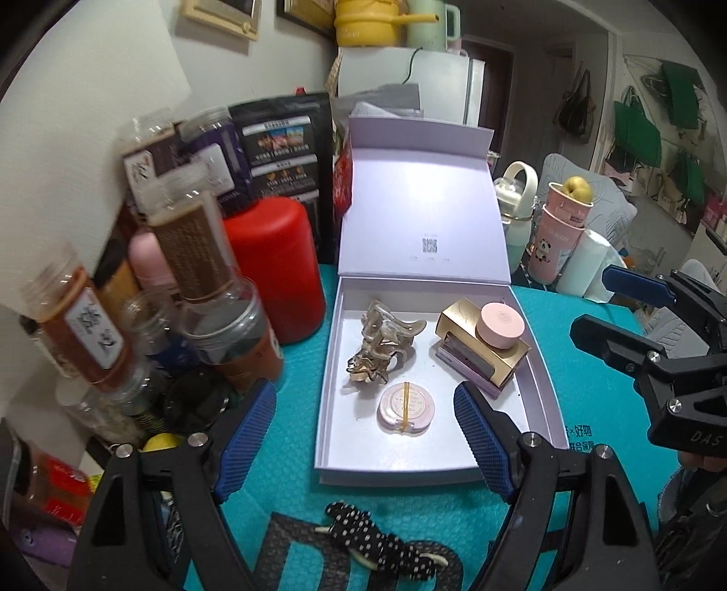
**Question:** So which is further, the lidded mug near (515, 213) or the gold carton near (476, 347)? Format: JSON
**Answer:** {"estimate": "lidded mug"}

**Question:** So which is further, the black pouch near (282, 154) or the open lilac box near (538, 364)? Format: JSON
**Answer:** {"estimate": "black pouch"}

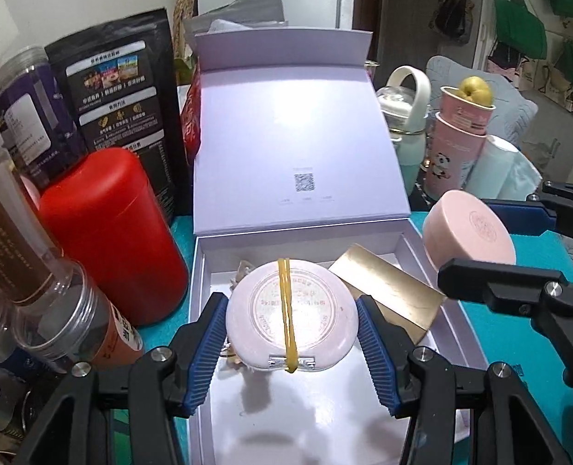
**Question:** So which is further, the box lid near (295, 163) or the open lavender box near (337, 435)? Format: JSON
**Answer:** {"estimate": "box lid"}

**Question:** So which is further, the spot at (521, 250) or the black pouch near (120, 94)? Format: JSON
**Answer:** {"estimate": "spot at (521, 250)"}

